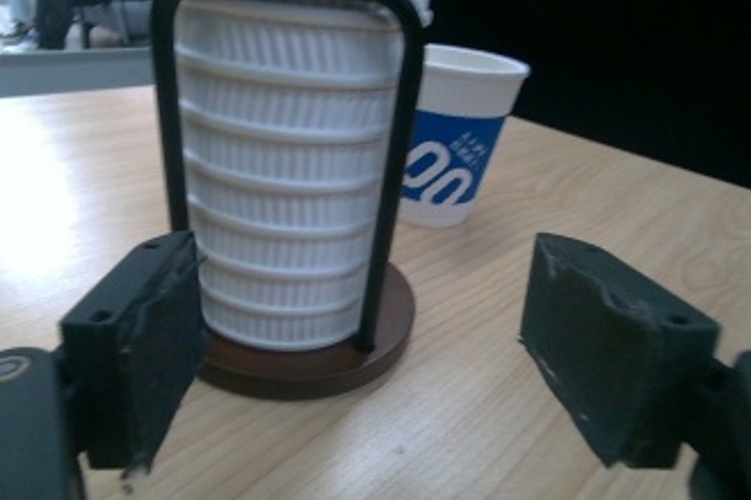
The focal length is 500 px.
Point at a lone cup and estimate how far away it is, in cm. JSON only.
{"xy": [459, 135], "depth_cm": 25.9}
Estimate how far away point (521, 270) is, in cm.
26.0
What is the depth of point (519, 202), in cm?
33.9
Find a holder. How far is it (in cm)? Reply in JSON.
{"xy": [307, 357], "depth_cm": 17.5}
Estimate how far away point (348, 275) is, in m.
0.165
